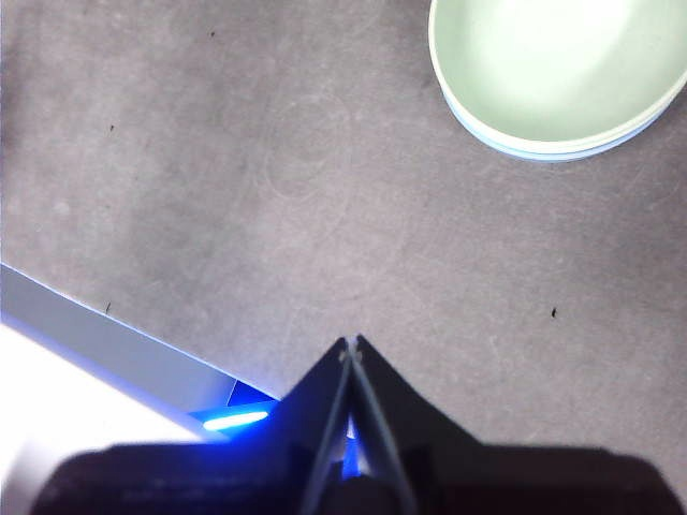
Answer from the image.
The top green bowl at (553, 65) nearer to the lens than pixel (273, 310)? yep
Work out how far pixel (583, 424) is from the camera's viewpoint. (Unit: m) 0.303 meters
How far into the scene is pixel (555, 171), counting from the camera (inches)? 12.7 inches
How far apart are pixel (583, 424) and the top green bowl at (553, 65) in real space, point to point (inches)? 9.1 inches
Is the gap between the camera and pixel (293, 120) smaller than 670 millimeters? yep
